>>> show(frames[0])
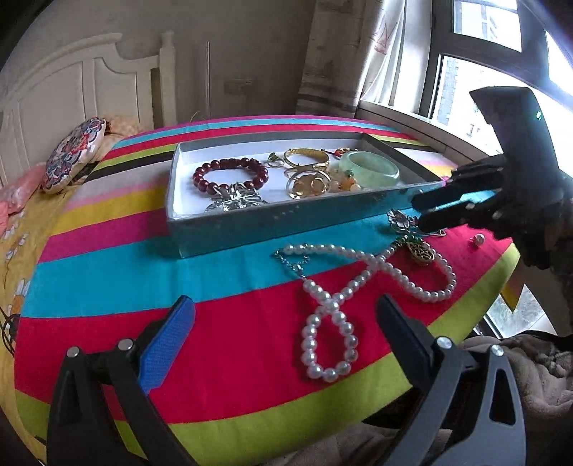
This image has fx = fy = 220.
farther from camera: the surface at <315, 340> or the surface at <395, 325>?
surface at <315, 340>
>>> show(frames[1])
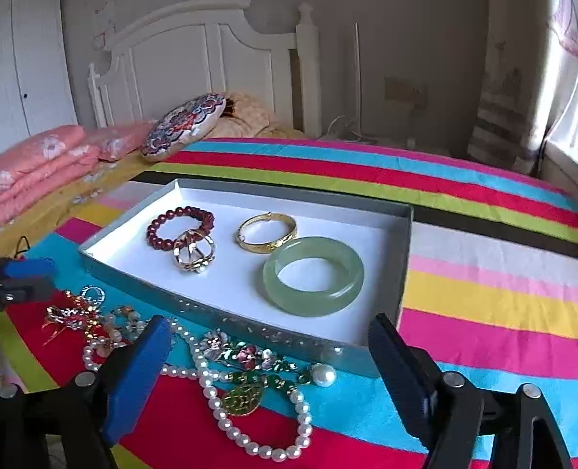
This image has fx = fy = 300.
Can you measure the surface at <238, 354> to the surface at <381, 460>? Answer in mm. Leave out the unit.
111
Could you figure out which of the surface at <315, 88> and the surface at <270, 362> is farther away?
surface at <315, 88>
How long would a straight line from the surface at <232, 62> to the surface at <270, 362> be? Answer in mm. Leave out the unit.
1343
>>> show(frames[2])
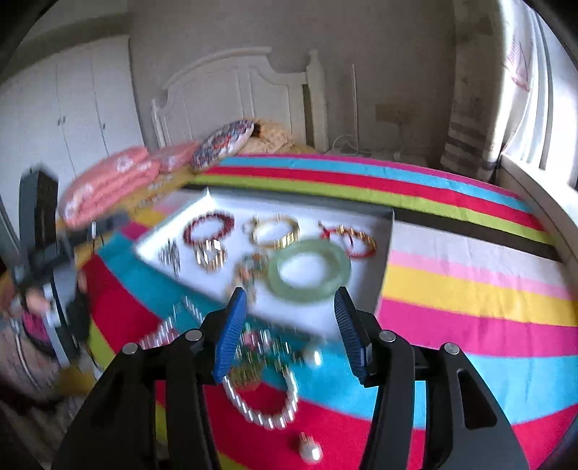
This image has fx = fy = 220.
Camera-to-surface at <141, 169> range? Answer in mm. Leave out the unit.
1108
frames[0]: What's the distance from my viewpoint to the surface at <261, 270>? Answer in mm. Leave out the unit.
146
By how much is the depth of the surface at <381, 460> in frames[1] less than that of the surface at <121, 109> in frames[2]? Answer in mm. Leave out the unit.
1377
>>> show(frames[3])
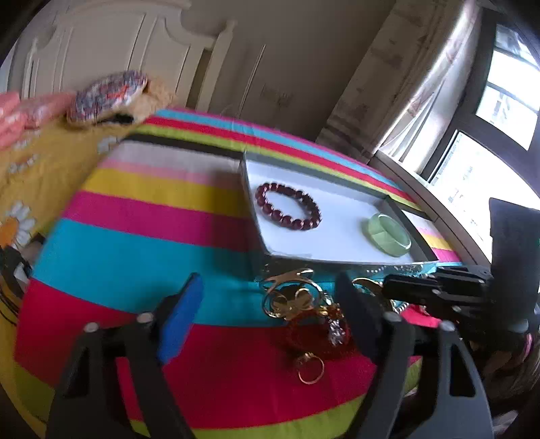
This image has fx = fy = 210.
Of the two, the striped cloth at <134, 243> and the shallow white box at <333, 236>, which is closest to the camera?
striped cloth
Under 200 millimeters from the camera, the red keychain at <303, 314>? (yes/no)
yes
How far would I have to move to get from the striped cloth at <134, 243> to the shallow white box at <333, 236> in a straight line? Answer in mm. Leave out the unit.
209
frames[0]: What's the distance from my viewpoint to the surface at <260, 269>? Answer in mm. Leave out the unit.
146
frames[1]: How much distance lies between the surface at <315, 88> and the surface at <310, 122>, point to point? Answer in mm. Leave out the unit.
155
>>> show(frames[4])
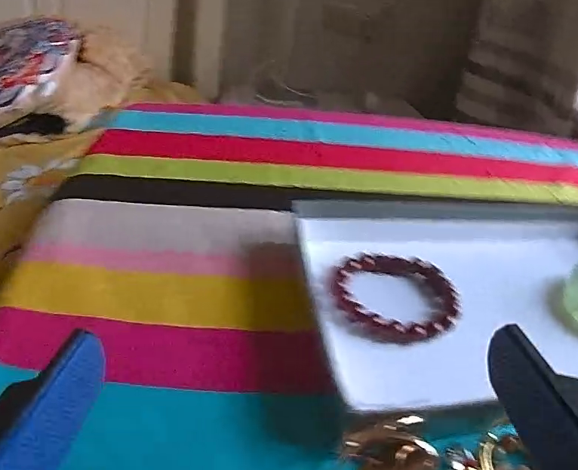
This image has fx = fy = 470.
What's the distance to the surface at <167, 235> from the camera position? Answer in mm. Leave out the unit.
329
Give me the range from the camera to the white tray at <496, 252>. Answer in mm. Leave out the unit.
342
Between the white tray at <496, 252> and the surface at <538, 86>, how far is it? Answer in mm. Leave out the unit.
758
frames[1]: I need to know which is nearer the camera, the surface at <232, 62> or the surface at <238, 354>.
surface at <238, 354>
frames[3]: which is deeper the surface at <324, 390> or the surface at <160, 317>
surface at <324, 390>
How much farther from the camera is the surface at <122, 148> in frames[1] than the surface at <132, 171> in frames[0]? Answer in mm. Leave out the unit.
1002
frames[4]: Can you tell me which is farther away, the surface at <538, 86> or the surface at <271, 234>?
surface at <538, 86>
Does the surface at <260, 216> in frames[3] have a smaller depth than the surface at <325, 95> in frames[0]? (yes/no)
yes
